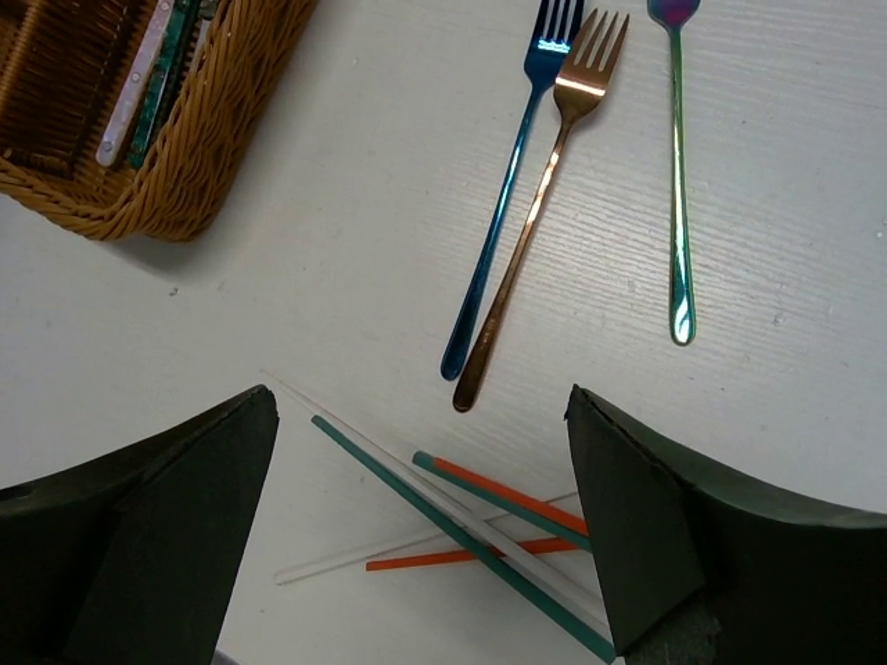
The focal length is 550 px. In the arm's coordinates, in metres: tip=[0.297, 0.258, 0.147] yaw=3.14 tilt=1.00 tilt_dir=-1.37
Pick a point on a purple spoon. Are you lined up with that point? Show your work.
Purple spoon: at (682, 280)
Where the gripper would land if lowered straight down: (510, 394)
Gap right in the image ≈ 0.082 m
Gap up in the image ≈ 0.053 m
Image right, in the arm's axes = (cos(yaw), sin(yaw)) = (cos(3.14), sin(3.14)) = (-1.000, 0.002)
Image up, in the arm's axes = (-sin(yaw), cos(yaw)) = (-0.002, -1.000)
Move = gap right · image right + gap up · image up = 0.082 · (-1.000, 0.002) + 0.053 · (-0.002, -1.000) = (-0.082, -0.053) m
Target = tip + move = (0.297, 0.258) + (-0.082, -0.053) = (0.215, 0.205) m
Distance to move = √((-0.082)² + (-0.053)²) = 0.098 m
Lined up (within 0.02 m)? 0.098 ≥ 0.02, so no
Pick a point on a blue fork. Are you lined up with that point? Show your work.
Blue fork: at (559, 24)
Where the gripper would land if lowered straight down: (510, 394)
Gap right in the image ≈ 0.029 m
Gap up in the image ≈ 0.182 m
Image right, in the arm's axes = (cos(yaw), sin(yaw)) = (cos(3.14), sin(3.14)) = (-1.000, 0.002)
Image up, in the arm's axes = (-sin(yaw), cos(yaw)) = (-0.002, -1.000)
Move = gap right · image right + gap up · image up = 0.029 · (-1.000, 0.002) + 0.182 · (-0.002, -1.000) = (-0.029, -0.182) m
Target = tip + move = (0.297, 0.258) + (-0.029, -0.182) = (0.268, 0.076) m
Distance to move = √((-0.029)² + (-0.182)²) = 0.184 m
Lined up (within 0.02 m)? 0.184 ≥ 0.02, so no
